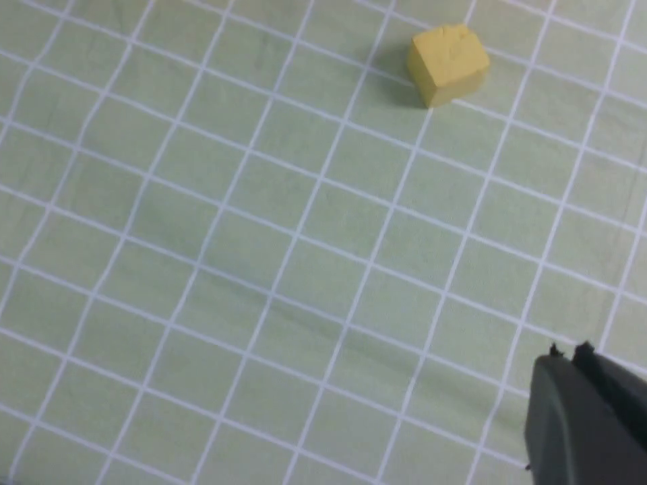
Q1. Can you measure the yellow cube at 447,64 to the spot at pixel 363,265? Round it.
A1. 5 in.

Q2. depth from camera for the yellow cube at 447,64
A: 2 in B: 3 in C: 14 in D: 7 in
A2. C

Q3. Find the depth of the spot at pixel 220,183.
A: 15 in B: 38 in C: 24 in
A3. A

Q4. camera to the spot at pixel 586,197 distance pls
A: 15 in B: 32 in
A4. A

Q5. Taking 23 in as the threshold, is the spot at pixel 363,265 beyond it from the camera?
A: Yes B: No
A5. B

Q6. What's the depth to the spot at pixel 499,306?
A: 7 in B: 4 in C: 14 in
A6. C

